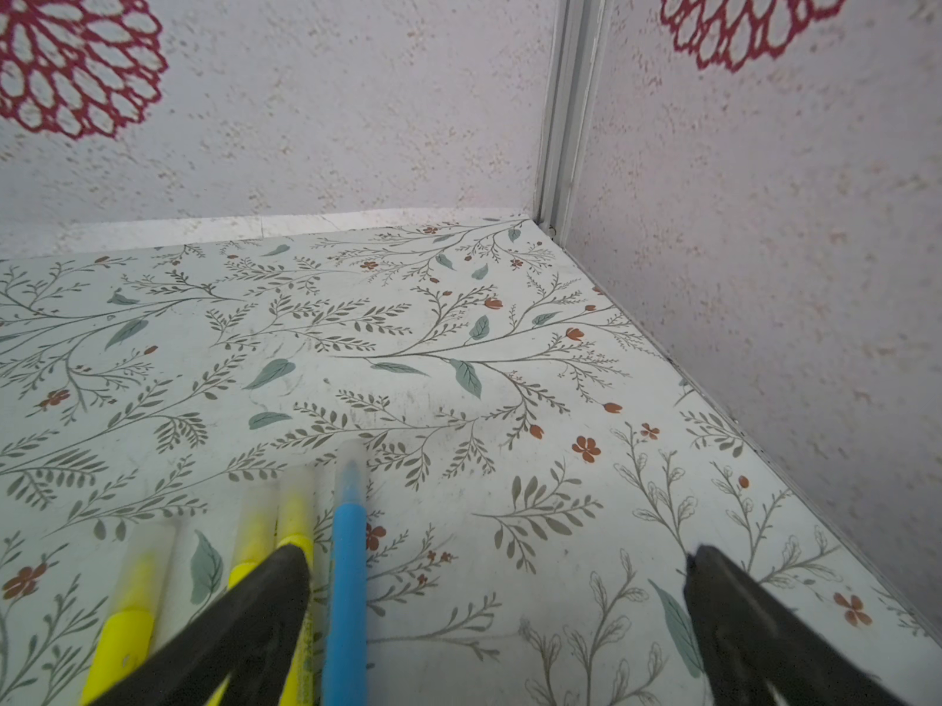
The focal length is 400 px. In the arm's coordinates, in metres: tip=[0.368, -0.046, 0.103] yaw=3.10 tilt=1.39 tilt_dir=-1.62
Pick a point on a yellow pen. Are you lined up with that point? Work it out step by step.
Yellow pen: at (128, 628)
Spot straight below the gripper: (490, 695)
Gap right in the picture ≈ -0.138 m
Gap up in the picture ≈ 0.012 m
Picture right, in the arm's axes = (cos(yaw), sin(yaw)) = (cos(3.10), sin(3.10)) = (-0.999, 0.042)
Picture up, in the arm's axes = (-sin(yaw), cos(yaw)) = (-0.042, -0.999)
Move = gap right * picture right + gap up * picture up = -0.138 * (-0.999, 0.042) + 0.012 * (-0.042, -0.999) = (0.137, -0.018) m
Goal = tip + move = (0.368, -0.046) + (0.137, -0.018) = (0.505, -0.064) m
Length of the move = sqrt(0.137^2 + (-0.018)^2) = 0.138 m
Lined up (within 0.02 m)? 0.138 >= 0.02, so no
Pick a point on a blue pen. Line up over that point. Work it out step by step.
Blue pen: at (344, 668)
Spot straight below the gripper: (490, 695)
Gap right in the picture ≈ -0.054 m
Gap up in the picture ≈ 0.004 m
Picture right, in the arm's axes = (cos(yaw), sin(yaw)) = (cos(3.10), sin(3.10)) = (-0.999, 0.042)
Picture up, in the arm's axes = (-sin(yaw), cos(yaw)) = (-0.042, -0.999)
Move = gap right * picture right + gap up * picture up = -0.054 * (-0.999, 0.042) + 0.004 * (-0.042, -0.999) = (0.054, -0.006) m
Goal = tip + move = (0.368, -0.046) + (0.054, -0.006) = (0.422, -0.052) m
Length of the move = sqrt(0.054^2 + (-0.006)^2) = 0.054 m
Lined up to begin with (within 0.02 m)? 0.054 >= 0.02, so no
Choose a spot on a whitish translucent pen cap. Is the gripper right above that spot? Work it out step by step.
Whitish translucent pen cap: at (352, 474)
Spot straight below the gripper: (490, 695)
Gap right in the picture ≈ -0.077 m
Gap up in the picture ≈ 0.084 m
Picture right, in the arm's axes = (cos(yaw), sin(yaw)) = (cos(3.10), sin(3.10)) = (-0.999, 0.042)
Picture up, in the arm's axes = (-sin(yaw), cos(yaw)) = (-0.042, -0.999)
Move = gap right * picture right + gap up * picture up = -0.077 * (-0.999, 0.042) + 0.084 * (-0.042, -0.999) = (0.073, -0.087) m
Goal = tip + move = (0.368, -0.046) + (0.073, -0.087) = (0.441, -0.133) m
Length of the move = sqrt(0.073^2 + (-0.087)^2) = 0.114 m
Lined up (within 0.02 m)? 0.114 >= 0.02, so no
